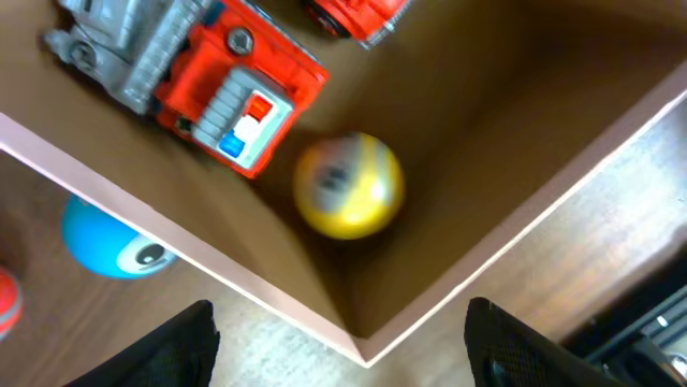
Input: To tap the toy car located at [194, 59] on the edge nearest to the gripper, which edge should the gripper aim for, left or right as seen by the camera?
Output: right
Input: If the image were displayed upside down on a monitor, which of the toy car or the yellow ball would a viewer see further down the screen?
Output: the toy car
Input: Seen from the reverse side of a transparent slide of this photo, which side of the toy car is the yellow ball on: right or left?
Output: left
